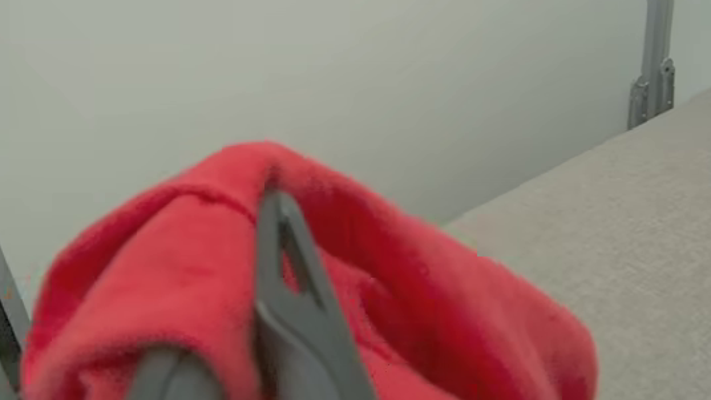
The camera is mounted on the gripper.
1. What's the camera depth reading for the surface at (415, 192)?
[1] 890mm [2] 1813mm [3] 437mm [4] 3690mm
1
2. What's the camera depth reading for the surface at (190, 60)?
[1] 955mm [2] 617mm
2
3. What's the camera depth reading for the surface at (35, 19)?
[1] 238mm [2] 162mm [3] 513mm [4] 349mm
3
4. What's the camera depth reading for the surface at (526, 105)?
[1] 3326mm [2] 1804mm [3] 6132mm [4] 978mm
4
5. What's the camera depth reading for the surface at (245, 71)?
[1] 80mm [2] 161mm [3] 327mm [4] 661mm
4
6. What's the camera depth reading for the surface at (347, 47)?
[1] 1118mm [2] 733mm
2
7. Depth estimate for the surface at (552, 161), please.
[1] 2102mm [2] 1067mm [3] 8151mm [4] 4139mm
2
